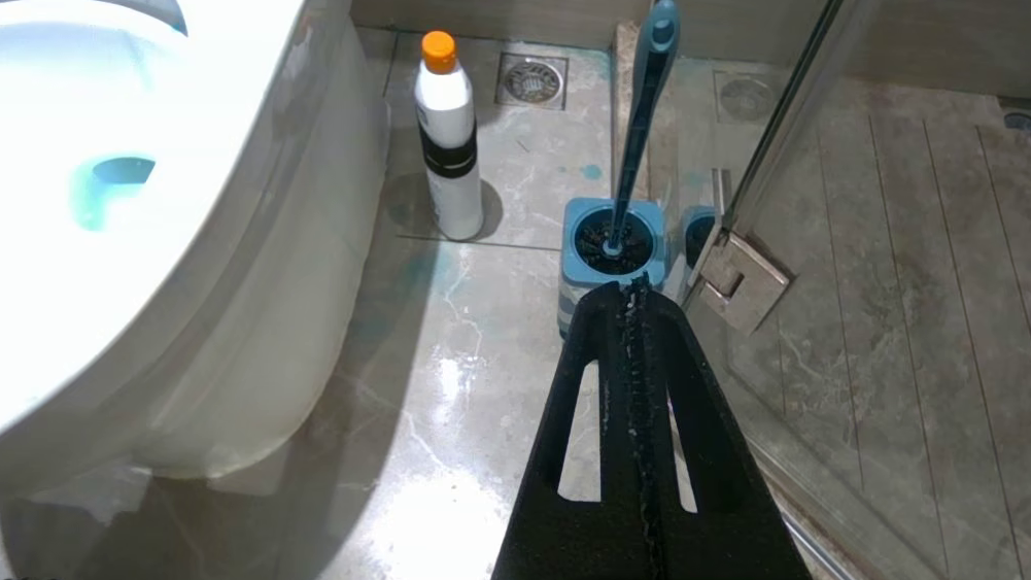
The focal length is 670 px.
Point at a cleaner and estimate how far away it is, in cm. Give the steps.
Pixel: (446, 138)
Edge pixels: (420, 139), (476, 131)
Size in pixels = √((476 - 420)² + (139 - 131)²) = 57 px
Actual size ≈ 5.9 cm
Depth = focal length · actual size / size in pixels = 670 · 5.9 / 57 = 69.4 cm
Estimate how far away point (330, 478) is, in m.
0.715
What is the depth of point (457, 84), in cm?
65.4
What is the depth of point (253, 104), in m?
0.408
